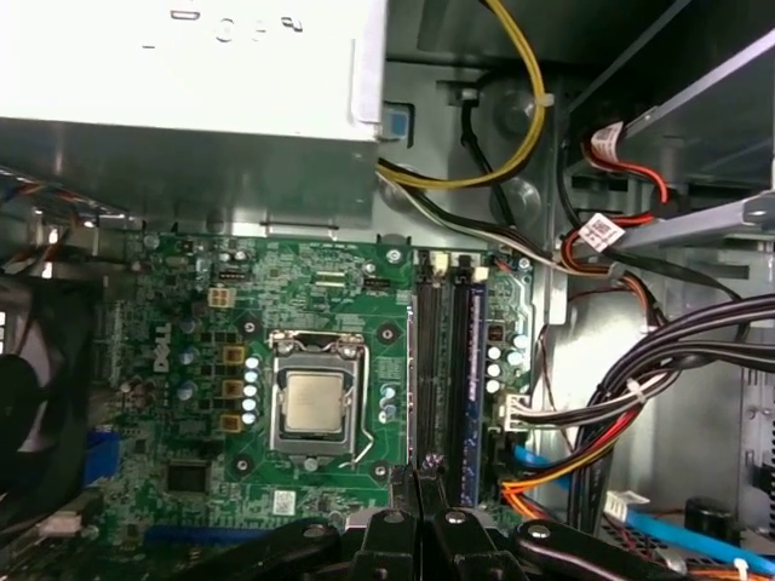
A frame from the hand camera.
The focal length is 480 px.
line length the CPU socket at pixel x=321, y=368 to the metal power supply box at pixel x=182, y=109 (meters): 0.162
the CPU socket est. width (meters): 0.048
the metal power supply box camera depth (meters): 0.122
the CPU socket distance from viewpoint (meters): 0.258
